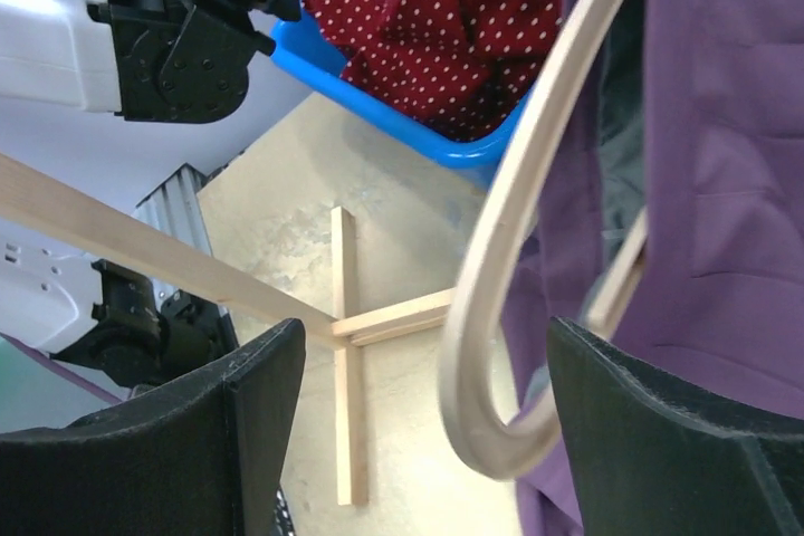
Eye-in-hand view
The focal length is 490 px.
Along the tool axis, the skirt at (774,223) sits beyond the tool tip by 105 millimetres.
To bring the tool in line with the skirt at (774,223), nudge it right.
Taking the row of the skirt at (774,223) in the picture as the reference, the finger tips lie below it.
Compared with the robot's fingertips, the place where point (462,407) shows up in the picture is lower.
